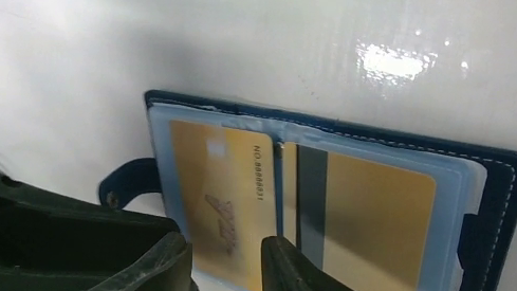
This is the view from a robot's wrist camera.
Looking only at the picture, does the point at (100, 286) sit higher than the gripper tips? No.
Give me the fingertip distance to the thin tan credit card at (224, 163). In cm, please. 4.1cm from the fingertips.
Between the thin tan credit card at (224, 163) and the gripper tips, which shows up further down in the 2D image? In the 2D image, the gripper tips appear further down.
